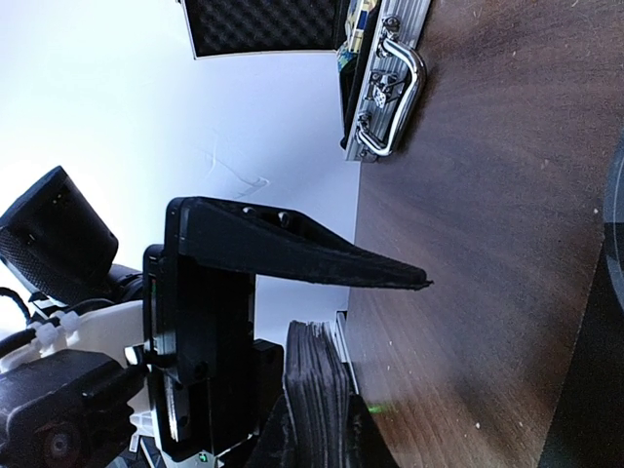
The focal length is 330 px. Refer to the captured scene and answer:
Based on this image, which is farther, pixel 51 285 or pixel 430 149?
pixel 430 149

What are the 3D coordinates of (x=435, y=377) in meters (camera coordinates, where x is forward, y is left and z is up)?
(0.172, -0.069, -0.086)

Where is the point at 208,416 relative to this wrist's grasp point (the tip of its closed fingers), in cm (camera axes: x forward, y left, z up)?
(3.3, 5.0, -2.8)

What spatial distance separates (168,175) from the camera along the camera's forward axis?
477mm

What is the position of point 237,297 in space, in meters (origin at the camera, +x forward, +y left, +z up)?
(0.141, 0.035, -0.029)

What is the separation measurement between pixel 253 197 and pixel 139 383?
1.387ft

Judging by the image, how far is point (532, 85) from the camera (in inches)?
3.80

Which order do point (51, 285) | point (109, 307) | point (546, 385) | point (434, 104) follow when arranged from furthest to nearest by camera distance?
point (434, 104), point (51, 285), point (109, 307), point (546, 385)

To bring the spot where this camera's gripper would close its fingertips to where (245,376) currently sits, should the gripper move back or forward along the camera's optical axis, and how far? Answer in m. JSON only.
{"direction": "forward", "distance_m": 0.054}

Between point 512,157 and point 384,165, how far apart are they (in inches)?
7.65

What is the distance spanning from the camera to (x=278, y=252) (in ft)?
0.323

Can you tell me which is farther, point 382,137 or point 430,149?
point 382,137

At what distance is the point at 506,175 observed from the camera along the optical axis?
118mm

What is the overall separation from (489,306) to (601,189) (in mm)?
73

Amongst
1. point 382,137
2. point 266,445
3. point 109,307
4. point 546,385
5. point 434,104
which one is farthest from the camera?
point 382,137

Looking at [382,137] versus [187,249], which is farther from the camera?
[382,137]

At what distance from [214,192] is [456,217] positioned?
405 mm

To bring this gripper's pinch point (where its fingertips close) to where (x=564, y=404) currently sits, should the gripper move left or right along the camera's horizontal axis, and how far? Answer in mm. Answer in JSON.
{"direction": "right", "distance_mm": 74}

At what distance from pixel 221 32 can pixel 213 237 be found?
1.328 ft

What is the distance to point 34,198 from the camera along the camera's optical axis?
0.119m

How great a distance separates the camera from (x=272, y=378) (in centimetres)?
15.4

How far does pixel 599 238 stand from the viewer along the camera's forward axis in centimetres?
7.0

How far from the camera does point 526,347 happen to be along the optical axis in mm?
98

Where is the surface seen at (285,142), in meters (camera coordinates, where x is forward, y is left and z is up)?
(0.471, 0.047, 0.129)

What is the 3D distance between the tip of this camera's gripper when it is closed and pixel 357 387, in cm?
31.3

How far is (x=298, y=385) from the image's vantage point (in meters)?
0.080

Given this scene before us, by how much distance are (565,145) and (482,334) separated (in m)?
0.088
